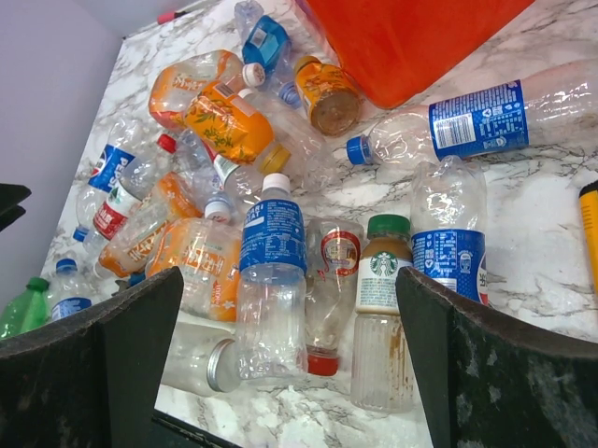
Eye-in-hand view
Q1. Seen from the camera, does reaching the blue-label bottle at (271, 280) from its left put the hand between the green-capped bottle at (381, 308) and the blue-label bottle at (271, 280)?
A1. no

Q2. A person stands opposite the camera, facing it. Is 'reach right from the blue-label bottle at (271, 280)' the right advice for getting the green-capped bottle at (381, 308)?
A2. no

